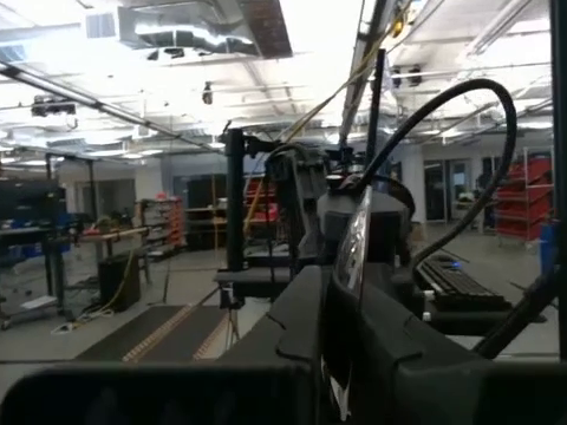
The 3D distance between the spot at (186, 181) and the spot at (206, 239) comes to 0.89 meters.
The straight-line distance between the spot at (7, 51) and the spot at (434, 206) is 4.89 meters.
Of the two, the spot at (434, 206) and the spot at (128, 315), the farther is the spot at (434, 206).
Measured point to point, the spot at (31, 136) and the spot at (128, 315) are 3.08 meters apart.
